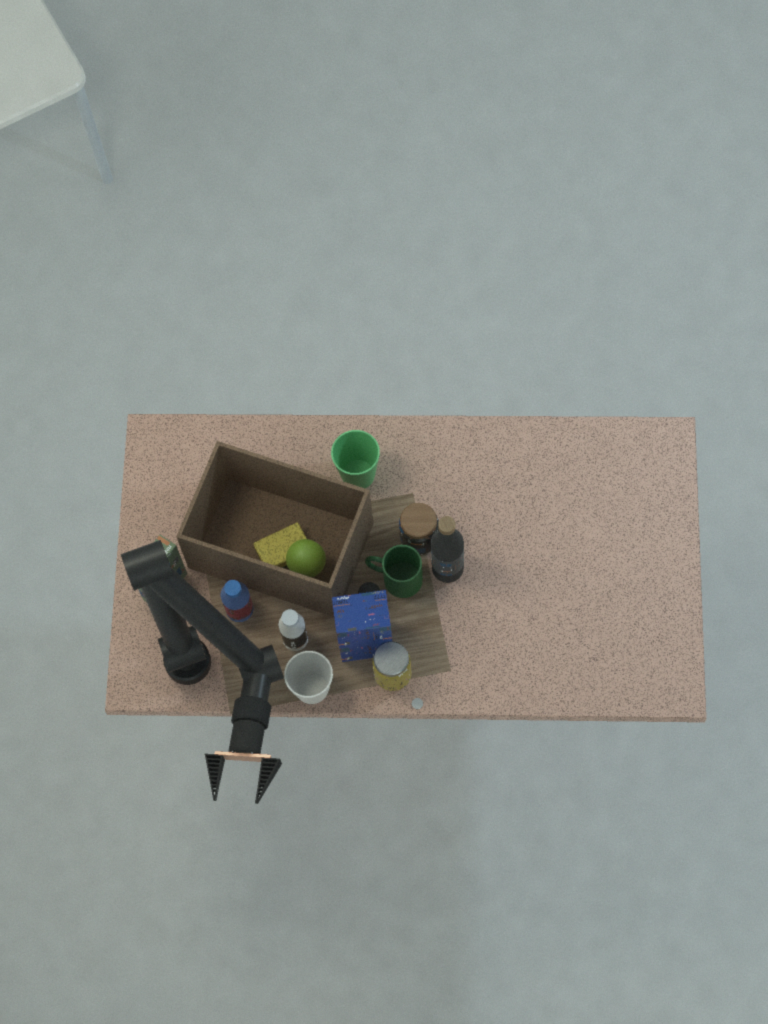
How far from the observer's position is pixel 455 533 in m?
3.505

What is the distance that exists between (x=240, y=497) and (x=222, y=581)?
17.1 cm

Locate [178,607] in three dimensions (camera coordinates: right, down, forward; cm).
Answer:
(-35.0, 16.3, 333.8)

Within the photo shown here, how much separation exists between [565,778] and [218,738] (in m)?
0.805

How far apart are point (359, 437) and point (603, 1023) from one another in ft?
4.857

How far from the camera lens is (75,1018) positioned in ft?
14.175

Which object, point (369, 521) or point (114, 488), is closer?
point (369, 521)

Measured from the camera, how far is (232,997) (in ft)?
14.187

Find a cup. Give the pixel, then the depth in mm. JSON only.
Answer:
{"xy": [309, 676], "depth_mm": 3612}

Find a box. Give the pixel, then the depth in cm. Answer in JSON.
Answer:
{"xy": [361, 624], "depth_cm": 346.5}

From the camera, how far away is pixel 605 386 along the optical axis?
4.827 m

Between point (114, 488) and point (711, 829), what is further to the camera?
point (114, 488)

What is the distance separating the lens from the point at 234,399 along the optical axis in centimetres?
485.2

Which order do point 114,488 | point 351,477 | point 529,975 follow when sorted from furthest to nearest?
point 114,488
point 529,975
point 351,477

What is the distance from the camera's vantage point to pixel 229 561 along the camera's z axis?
3568 millimetres

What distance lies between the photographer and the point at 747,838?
440.9 cm

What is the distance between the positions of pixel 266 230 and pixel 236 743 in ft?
6.406

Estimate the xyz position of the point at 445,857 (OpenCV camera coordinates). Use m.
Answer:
(0.139, 0.779, 4.419)

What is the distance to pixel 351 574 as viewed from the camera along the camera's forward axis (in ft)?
12.008
